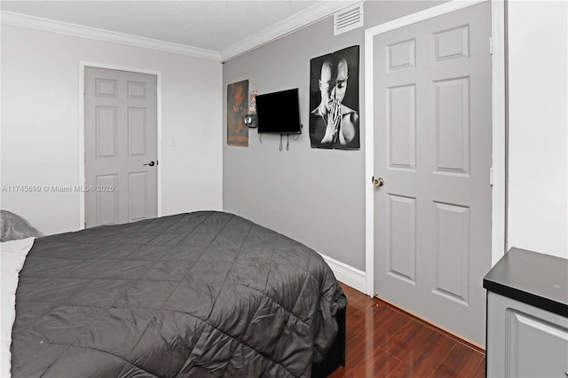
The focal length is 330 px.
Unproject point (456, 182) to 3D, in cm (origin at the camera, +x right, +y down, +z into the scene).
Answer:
(109, -4, 208)

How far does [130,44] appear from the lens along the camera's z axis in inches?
155

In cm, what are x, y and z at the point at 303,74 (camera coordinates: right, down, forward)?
(19, -113, 324)

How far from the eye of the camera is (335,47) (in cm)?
286

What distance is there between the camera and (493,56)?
1840 millimetres

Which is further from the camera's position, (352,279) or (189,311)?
(352,279)

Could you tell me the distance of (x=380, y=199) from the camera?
2.57 m

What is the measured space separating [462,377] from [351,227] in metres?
1.33

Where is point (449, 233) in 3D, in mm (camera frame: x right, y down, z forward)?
(1079, 292, 2141)

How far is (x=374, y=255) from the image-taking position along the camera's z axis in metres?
2.65

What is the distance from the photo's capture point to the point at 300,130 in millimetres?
3301

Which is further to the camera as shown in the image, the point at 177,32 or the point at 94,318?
the point at 177,32

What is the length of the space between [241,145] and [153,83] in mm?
1354

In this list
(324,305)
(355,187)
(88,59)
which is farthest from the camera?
(88,59)

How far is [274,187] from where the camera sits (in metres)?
3.77

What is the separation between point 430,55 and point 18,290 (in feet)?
8.33

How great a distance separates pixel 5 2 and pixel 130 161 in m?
1.86

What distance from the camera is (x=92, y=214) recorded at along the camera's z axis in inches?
153

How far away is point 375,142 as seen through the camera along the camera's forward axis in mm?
2576

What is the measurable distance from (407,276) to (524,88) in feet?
4.90

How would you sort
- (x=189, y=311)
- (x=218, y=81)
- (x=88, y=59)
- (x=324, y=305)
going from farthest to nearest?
(x=218, y=81), (x=88, y=59), (x=324, y=305), (x=189, y=311)

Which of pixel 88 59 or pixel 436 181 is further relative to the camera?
pixel 88 59

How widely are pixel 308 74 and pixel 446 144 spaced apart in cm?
156
